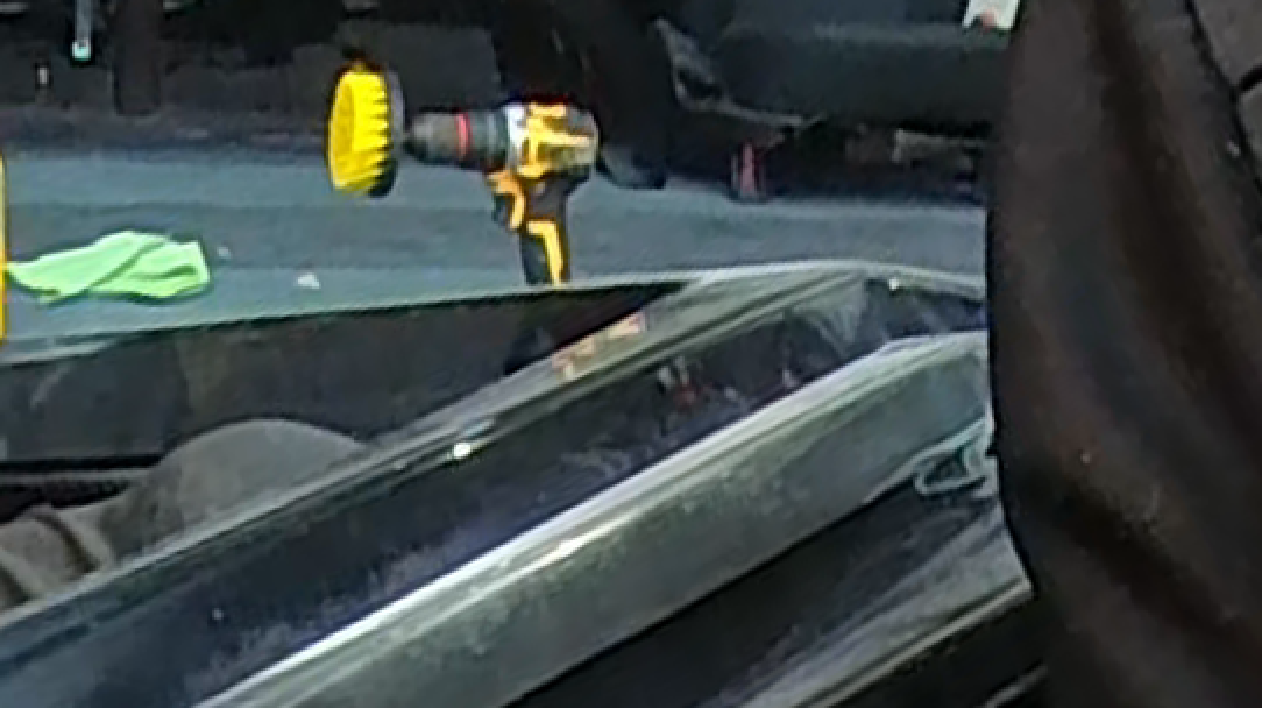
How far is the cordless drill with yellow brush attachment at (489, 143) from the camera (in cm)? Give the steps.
Edges: (328, 104), (596, 167)
Physical span ≈ 22.0 cm
Span in the image = √((596 - 328)² + (167 - 104)²) = 275 px
Focal length ≈ 1840 px
Distance from the camera = focal length × physical span / span in the image = 1840 × 22.0 / 275 = 147.2 cm
